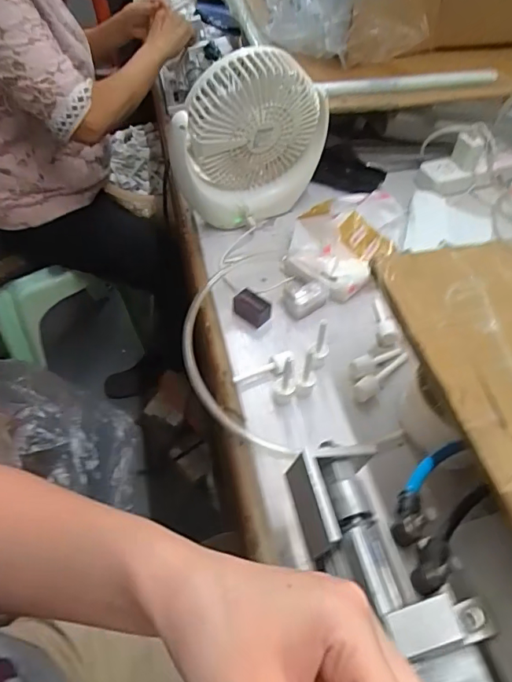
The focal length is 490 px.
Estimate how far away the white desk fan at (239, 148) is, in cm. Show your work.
Opposite edges: (243, 46), (243, 226)
Physical size ≈ 22.0 cm
Size in the image = 226 − 46 = 180 px
Depth = focal length × physical size / size in the image = 490 × 22.0 / 180 = 59.9 cm
